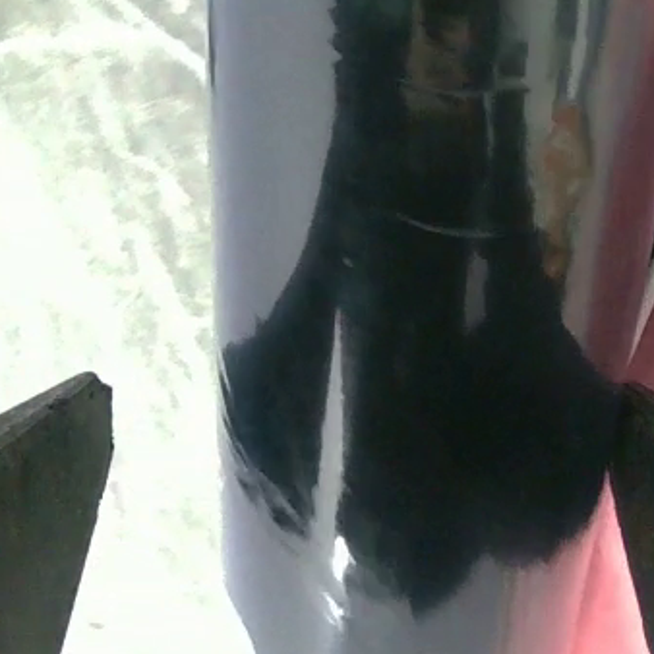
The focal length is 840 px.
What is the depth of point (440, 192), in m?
0.097
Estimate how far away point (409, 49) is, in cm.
9.1
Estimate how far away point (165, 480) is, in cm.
27.3
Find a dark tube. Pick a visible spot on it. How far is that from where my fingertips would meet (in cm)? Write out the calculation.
Where the fingertips would meet: at (360, 393), depth: about 14.9 cm
Dark tube: at (445, 66), depth: about 9.1 cm
Ahead = object depth - fingertip depth = 9.1 - 14.9 = -5.8 cm
Right of the fingertips: about 1.2 cm
Down from the fingertips: about -4.2 cm
Straight-line distance = sqrt(ahead^2 + right^2 + down^2) = sqrt((-5.8)^2 + 1.2^2 + (-4.2)^2) = 7.3 cm
